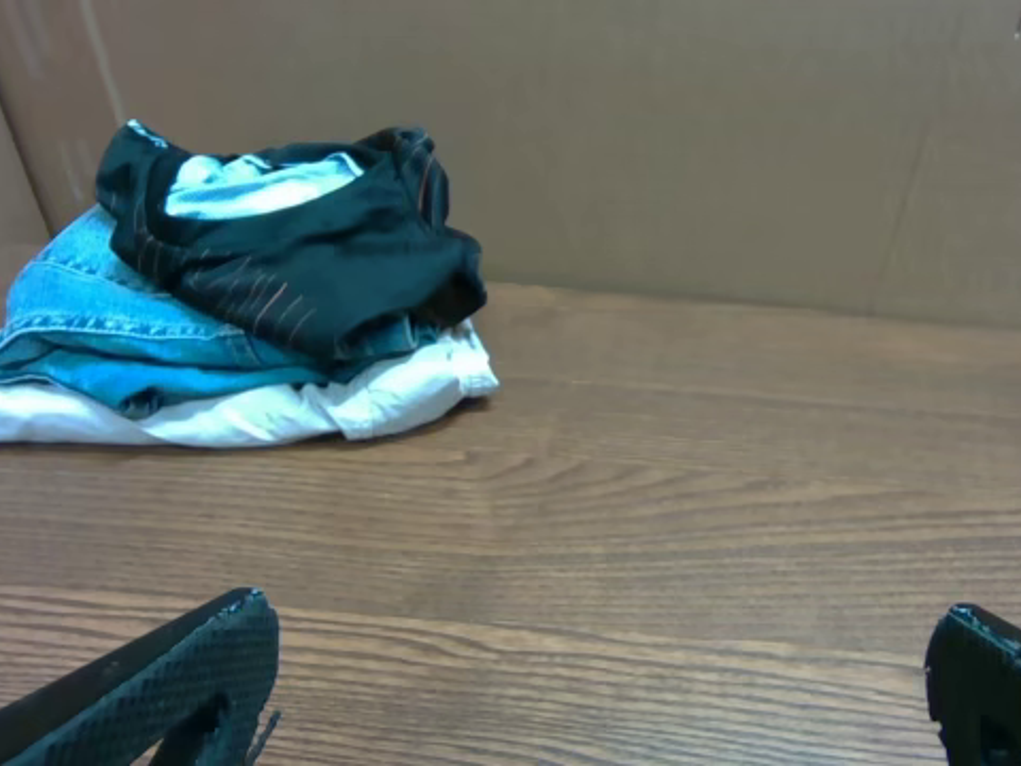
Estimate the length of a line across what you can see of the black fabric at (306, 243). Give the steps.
True size ≈ 21.2 cm
Edge pixels: (111, 242), (477, 245)
Apparent size = √((477 − 111)² + (245 − 242)²) = 366 px
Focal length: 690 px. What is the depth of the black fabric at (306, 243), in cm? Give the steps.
Distance = focal length × true size / apparent size = 690 × 21.2 / 366 = 40.0 cm
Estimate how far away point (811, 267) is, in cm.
60.7
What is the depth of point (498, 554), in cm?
33.4
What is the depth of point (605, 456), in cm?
41.0
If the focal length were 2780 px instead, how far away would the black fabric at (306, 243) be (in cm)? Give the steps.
Distance = focal length × true size / apparent size = 2780 × 21.2 / 366 = 161.0 cm
